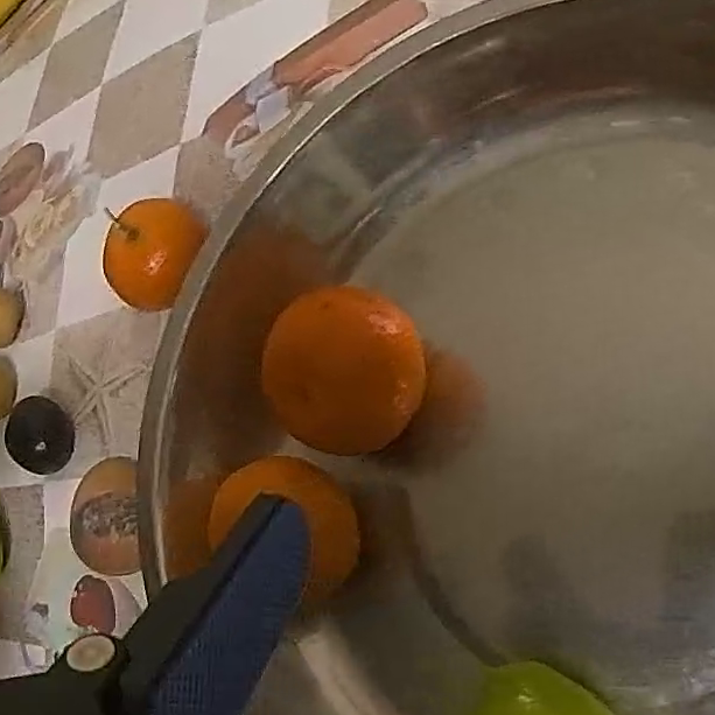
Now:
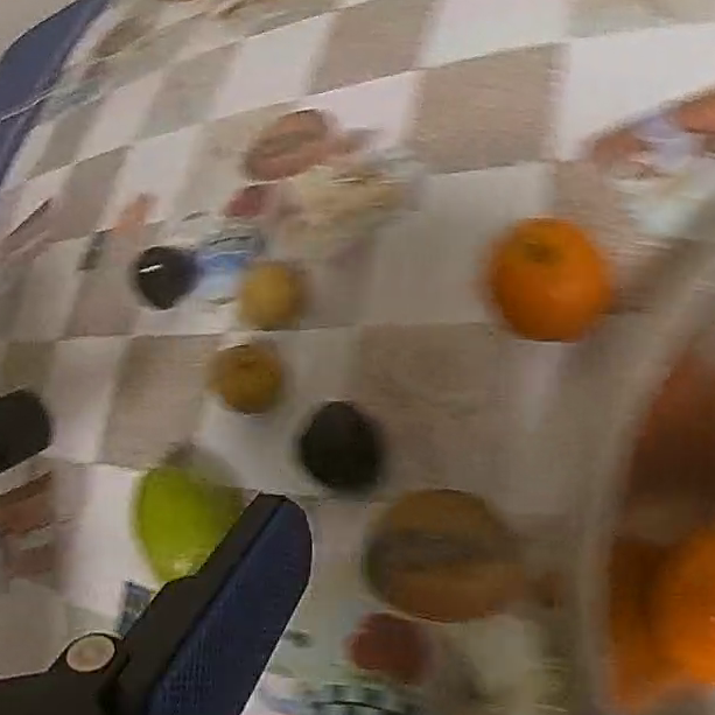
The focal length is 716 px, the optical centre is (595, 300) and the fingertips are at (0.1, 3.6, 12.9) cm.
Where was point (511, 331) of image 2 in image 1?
[134, 307]
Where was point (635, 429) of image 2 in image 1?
[174, 380]
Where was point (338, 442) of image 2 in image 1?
[30, 433]
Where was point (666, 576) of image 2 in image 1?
[212, 510]
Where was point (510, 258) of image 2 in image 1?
[113, 243]
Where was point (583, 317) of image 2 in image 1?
[173, 282]
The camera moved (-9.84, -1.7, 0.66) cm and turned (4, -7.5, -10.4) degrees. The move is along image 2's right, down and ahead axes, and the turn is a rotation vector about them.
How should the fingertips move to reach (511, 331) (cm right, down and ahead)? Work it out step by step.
In image 1: (134, 307)
Lens distortion: too large to triangulate
Estimated depth: about 21.1 cm
Right of the camera = (x - centre x) * depth / focal length = (511 - 595) * 21.1 / 716 = -2.5 cm
Down from the camera = (y - centre y) * depth / focal length = (331 - 300) * 21.1 / 716 = 0.9 cm
From the fingertips = (right, down, depth) - fingertips = (-2.5, 0.9, 21.1) - (0.1, 3.6, 12.9) = (-2.6, -2.7, 8.2) cm
Between the fingers? no
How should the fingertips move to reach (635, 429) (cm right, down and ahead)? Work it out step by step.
In image 1: (174, 380)
Lens distortion: too large to triangulate
Estimated depth: about 16.8 cm
Right of the camera = (x - centre x) * depth / focal length = (635 - 595) * 16.8 / 716 = 0.9 cm
Down from the camera = (y - centre y) * depth / focal length = (429 - 300) * 16.8 / 716 = 3.0 cm
From the fingertips = (right, down, depth) - fingertips = (0.9, 3.0, 16.8) - (0.1, 3.6, 12.9) = (0.8, -0.6, 3.9) cm
Between the fingers? no
